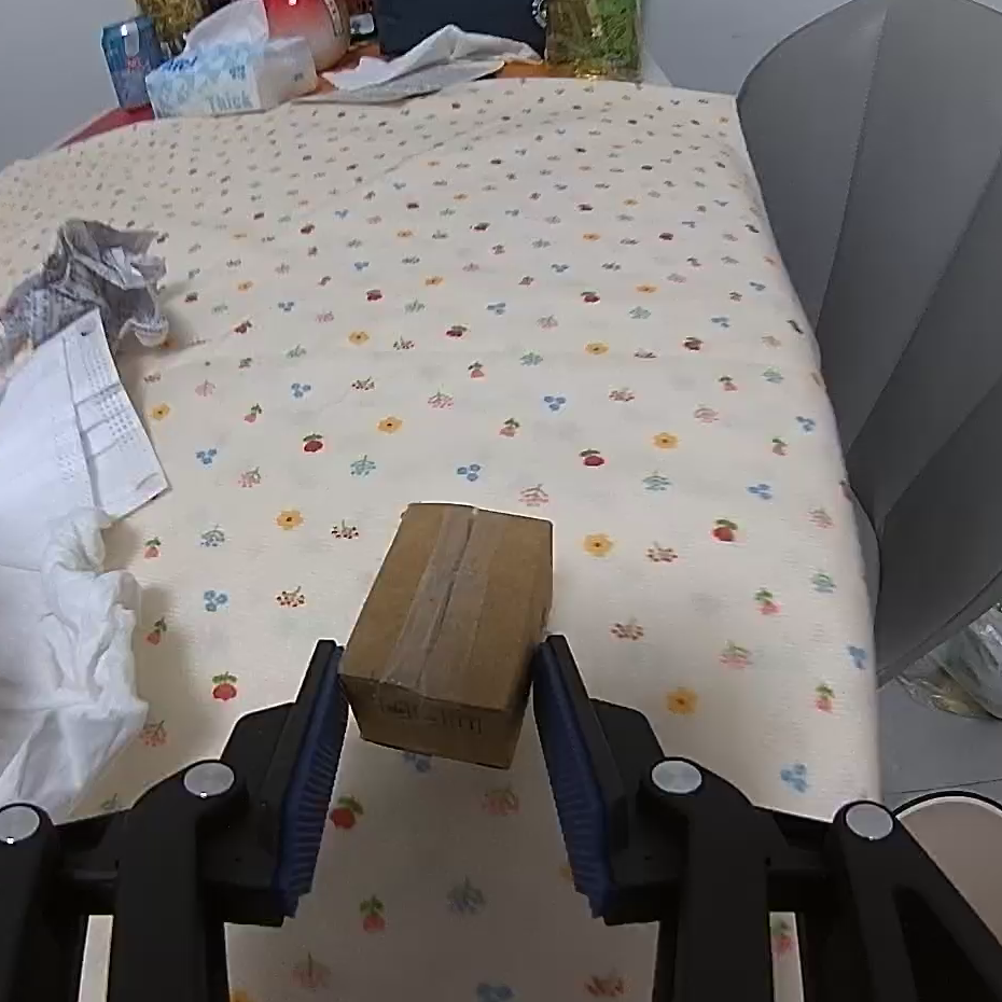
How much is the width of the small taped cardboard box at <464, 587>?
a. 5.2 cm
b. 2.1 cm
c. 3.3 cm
c

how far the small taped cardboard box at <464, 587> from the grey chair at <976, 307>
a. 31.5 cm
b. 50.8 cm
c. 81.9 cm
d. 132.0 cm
b

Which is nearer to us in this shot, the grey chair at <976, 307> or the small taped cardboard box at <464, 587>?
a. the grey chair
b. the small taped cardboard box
b

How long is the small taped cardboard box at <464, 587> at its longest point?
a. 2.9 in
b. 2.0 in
b

